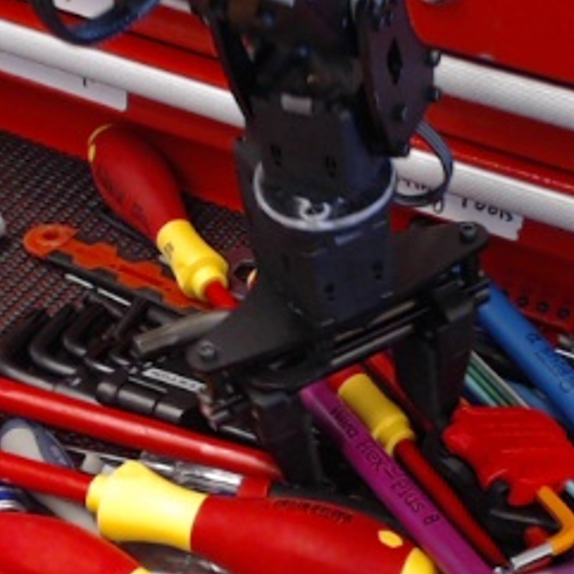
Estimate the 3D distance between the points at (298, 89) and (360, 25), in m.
0.034
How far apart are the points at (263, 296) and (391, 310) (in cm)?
4.3
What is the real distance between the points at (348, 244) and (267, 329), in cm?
3.9
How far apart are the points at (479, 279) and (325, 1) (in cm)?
15.4
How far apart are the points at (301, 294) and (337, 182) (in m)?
0.047
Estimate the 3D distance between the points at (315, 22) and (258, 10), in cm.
1.3
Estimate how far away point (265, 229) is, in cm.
42.7
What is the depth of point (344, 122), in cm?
36.9
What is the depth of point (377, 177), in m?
0.397
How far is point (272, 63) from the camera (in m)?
0.379
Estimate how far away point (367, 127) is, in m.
0.379
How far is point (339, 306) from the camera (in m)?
0.422
